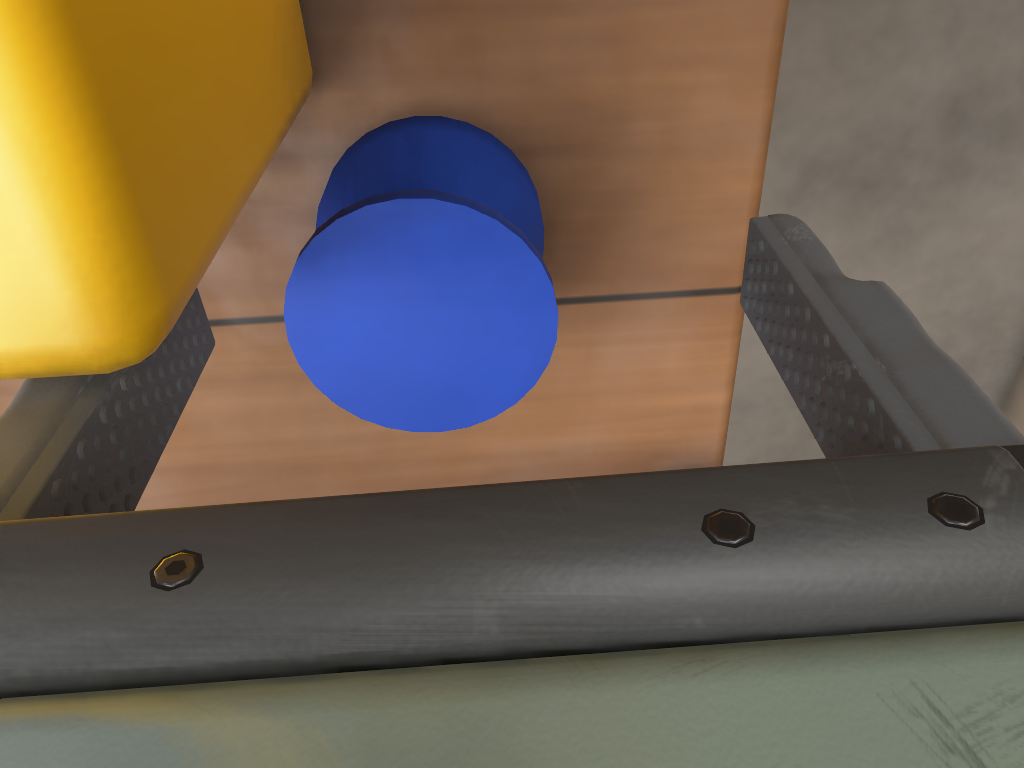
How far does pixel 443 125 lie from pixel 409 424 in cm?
8.4

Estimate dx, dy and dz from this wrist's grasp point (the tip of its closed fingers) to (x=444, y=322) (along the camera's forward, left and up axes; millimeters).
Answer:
(34, 9, -6)

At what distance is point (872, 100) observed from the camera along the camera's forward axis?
0.97 metres

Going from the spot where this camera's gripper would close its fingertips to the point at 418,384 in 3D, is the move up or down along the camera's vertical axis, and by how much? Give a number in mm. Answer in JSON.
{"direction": "down", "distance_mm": 21}

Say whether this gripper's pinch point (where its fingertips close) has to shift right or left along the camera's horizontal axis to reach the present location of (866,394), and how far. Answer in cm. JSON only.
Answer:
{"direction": "right", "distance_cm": 5.7}

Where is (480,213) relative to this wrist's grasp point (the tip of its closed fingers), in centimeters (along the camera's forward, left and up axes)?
(1.8, -0.1, 1.8)

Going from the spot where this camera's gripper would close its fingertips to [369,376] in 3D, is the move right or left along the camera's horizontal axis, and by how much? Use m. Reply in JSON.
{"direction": "left", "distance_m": 0.029}

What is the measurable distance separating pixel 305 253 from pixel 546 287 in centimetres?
5.8

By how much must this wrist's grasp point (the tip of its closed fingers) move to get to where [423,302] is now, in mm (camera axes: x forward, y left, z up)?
(31, 14, -1)

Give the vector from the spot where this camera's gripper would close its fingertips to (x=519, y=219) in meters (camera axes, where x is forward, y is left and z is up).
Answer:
(0.061, -0.010, 0.026)

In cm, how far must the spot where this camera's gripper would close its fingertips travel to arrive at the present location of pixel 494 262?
2.7

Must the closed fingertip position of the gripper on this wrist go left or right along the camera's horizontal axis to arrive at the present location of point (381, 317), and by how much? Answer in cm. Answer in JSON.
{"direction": "left", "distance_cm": 2.4}

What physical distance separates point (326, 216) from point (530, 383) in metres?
0.08

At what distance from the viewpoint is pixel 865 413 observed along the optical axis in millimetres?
109

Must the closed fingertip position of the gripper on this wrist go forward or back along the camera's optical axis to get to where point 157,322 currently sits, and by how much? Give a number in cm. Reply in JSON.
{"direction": "back", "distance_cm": 5.3}

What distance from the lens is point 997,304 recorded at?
3.761 ft

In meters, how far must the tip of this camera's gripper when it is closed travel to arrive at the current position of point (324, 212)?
0.08

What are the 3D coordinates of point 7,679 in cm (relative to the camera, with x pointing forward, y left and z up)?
(6.4, 4.1, -2.4)

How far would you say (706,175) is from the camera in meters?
0.24

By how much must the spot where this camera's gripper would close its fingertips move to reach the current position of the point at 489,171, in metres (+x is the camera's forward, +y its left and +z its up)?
(0.055, -0.002, 0.038)
